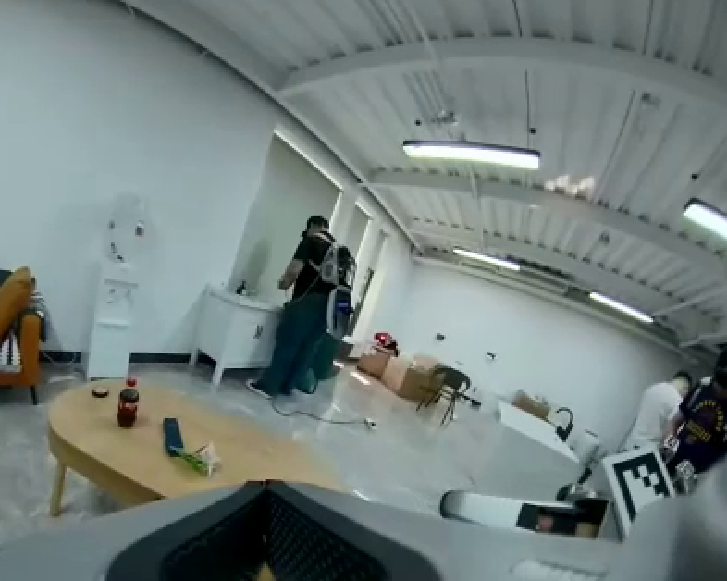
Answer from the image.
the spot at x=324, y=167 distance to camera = 3.5 m
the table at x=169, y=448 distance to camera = 0.6 m
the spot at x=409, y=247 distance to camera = 6.4 m
